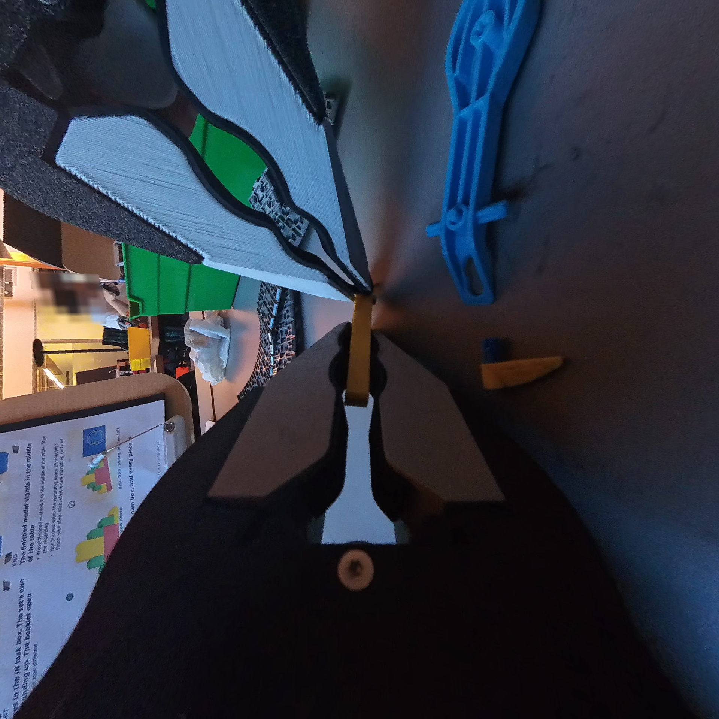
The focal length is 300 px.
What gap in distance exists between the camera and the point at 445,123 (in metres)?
0.112

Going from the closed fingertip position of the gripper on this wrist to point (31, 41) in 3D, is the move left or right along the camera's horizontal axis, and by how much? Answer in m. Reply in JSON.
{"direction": "left", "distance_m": 0.072}

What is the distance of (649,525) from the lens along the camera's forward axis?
0.072m

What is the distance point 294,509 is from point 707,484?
3.49 inches

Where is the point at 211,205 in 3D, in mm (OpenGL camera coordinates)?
(-46, 48, -94)

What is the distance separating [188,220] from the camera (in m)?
0.095

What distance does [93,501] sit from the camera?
32.8 cm

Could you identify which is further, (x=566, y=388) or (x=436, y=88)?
(x=436, y=88)

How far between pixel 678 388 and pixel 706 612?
49mm

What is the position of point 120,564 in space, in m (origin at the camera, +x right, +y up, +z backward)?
(-0.043, -0.037, -0.054)

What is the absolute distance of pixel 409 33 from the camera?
124mm

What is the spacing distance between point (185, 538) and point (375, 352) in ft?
0.261

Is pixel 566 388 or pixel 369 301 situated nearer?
pixel 566 388

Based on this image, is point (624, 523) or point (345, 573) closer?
point (345, 573)

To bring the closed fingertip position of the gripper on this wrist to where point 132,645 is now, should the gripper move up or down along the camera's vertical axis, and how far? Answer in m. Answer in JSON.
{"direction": "down", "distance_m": 0.055}

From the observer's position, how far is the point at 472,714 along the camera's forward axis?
0.037 metres

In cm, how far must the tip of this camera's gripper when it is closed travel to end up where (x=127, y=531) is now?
11.5

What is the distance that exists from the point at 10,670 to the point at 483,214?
1.730ft

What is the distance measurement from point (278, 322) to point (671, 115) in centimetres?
21.4

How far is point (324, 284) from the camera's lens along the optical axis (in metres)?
0.121

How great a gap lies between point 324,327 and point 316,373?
96 millimetres

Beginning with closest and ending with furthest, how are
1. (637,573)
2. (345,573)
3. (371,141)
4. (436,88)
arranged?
1. (345,573)
2. (637,573)
3. (436,88)
4. (371,141)

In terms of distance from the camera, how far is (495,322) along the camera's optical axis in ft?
0.330

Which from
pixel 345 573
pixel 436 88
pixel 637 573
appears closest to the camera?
pixel 345 573

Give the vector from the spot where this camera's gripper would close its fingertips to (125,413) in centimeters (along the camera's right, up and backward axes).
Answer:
(-27.5, -7.8, -20.2)

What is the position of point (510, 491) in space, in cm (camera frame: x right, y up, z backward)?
(3.3, -2.9, -6.6)

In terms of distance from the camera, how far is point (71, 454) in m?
0.339
